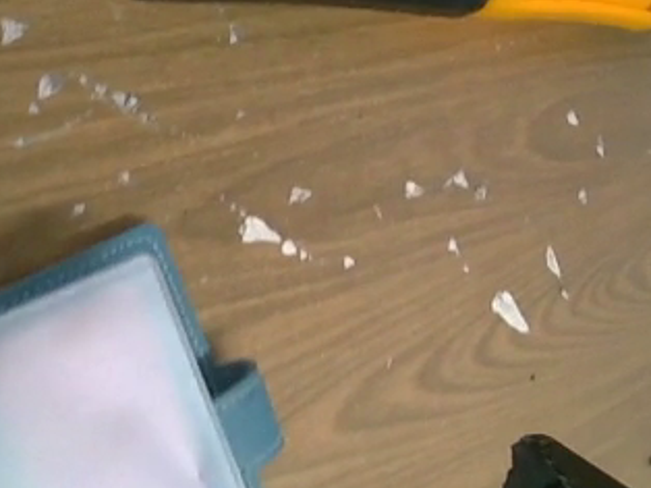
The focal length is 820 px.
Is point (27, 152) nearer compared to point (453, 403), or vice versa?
point (27, 152)

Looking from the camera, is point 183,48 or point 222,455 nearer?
point 222,455

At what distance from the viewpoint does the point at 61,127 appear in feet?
0.610

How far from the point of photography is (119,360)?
0.571 feet

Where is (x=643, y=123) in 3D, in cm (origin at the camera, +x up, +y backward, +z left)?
(5.5, -38.2, -14.2)

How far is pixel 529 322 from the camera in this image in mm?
309

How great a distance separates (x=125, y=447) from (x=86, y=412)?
0.012 m

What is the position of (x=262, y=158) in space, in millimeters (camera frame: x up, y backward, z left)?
(24, -227, 18)

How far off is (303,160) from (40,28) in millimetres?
86

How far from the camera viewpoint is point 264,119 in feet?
0.751

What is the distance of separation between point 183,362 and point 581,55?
0.797 ft

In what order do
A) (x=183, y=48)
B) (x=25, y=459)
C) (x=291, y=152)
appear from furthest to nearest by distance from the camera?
(x=291, y=152), (x=183, y=48), (x=25, y=459)

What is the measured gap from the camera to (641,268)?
14.50 inches

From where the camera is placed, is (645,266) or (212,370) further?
(645,266)

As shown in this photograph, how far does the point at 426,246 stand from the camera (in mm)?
272

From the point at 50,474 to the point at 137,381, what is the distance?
0.026 meters

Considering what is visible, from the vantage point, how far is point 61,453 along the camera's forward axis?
6.58 inches

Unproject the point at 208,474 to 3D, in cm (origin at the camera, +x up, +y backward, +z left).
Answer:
(-5.2, -18.6, 2.7)

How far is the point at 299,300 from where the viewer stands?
0.233 m

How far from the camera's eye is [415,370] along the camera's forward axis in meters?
0.264

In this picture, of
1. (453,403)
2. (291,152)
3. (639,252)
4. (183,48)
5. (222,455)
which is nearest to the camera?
(222,455)

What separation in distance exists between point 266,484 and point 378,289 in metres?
0.069

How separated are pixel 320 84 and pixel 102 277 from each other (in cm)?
10.3
